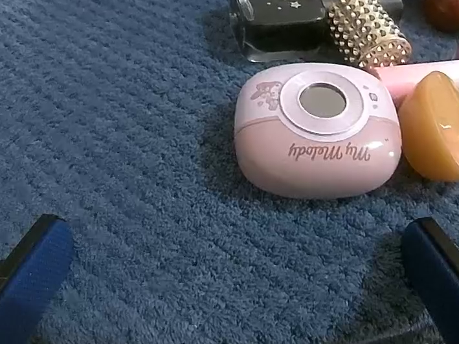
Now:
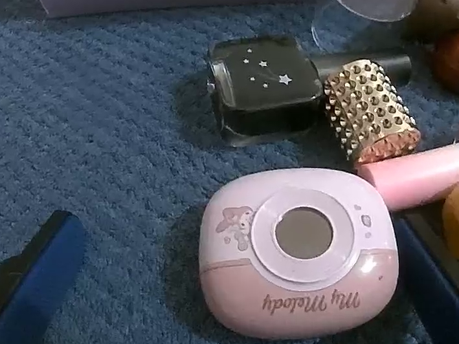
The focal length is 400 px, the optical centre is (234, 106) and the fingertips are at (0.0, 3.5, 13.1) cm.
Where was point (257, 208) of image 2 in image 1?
[285, 82]
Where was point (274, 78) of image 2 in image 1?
[287, 3]
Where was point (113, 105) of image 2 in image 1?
[149, 33]
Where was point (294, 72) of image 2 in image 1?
[303, 0]
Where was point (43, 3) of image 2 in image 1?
out of view
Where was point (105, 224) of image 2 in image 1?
[142, 119]
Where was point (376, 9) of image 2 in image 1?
out of view
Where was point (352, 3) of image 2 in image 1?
out of view
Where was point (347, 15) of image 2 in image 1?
out of view
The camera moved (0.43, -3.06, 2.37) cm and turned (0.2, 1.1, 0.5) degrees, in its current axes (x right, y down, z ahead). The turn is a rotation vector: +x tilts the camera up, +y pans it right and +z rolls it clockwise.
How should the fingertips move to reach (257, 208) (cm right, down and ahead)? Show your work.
Same point in image 1: (285, 82)
Lens distortion: small
With the camera's turn undone = (285, 82) rotated by (-0.2, -1.1, -0.5) degrees = (277, 83)
Disparity in y = 83 - 208 = -125 px
Pixels from centre = 83 - 106 = -23 px
Depth = (focal length × move down - pixels from centre × move ahead) / disparity = (400 × (-3.06) - (-23) × 2.37) / (-125) = (-1224 - (-54.51)) / (-125) = -1169.49 / (-125) = 9.4 cm
Right of the camera = (x - centre x) × depth / focal length = (257 - 234) × 9.4 / 400 = 0.5 cm
Down from the camera = (y - centre y) × depth / focal length = (208 - 106) × 9.4 / 400 = 2.4 cm
From the fingertips = (right, down, depth) - fingertips = (0.5, 2.4, 9.4) - (0.0, 3.5, 13.1) = (0.5, -1.1, -3.7) cm
Between the fingers? no
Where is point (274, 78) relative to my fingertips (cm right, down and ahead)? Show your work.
Same point in image 1: (287, 3)
Lens distortion: small
With the camera's turn undone = (287, 3) rotated by (-0.2, -1.1, -0.5) degrees = (278, 4)
Disparity in y = 4 - 78 = -74 px
Pixels from centre = 4 - 106 = -102 px
Depth = (focal length × move down - pixels from centre × move ahead) / disparity = (400 × (-3.06) - (-102) × 2.37) / (-74) = (-1224 - (-241.74)) / (-74) = -982.26 / (-74) = 13.3 cm
Right of the camera = (x - centre x) × depth / focal length = (274 - 234) × 13.3 / 400 = 1.3 cm
Down from the camera = (y - centre y) × depth / focal length = (78 - 106) × 13.3 / 400 = -0.9 cm
From the fingertips = (right, down, depth) - fingertips = (1.3, -0.9, 13.3) - (0.0, 3.5, 13.1) = (1.3, -4.4, 0.2) cm
Between the fingers? no
